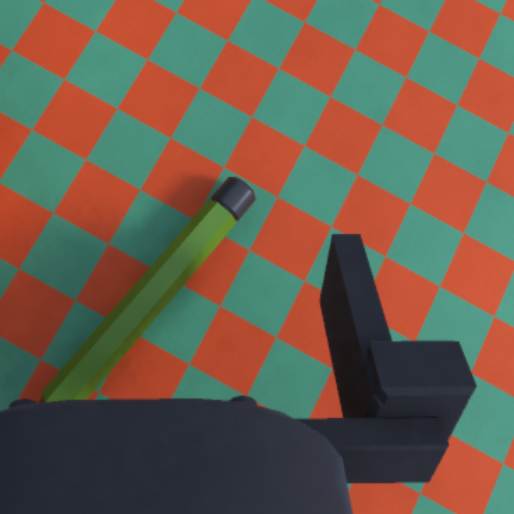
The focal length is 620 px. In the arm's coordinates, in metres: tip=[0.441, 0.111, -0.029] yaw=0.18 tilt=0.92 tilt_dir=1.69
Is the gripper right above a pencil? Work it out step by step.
Pencil: pixel (151, 294)
Where the gripper would land if lowered straight down: (152, 273)
Gap right in the picture ≈ 0.000 m
Gap up in the picture ≈ -0.006 m
Picture right, in the arm's axes = (cos(yaw), sin(yaw)) = (cos(0.18), sin(0.18)) = (0.984, 0.179)
Picture up, in the arm's axes = (-sin(yaw), cos(yaw)) = (-0.179, 0.984)
Move = gap right × picture right + gap up × picture up = 0.000 × (0.984, 0.179) + (-0.006) × (-0.179, 0.984) = (0.001, -0.006) m
New position = tip + move = (0.441, 0.111) + (0.001, -0.006) = (0.442, 0.105) m
Distance to move = √(0.001² + (-0.006)²) = 0.006 m
Lined up (within 0.02 m)? 0.006 < 0.02, so yes
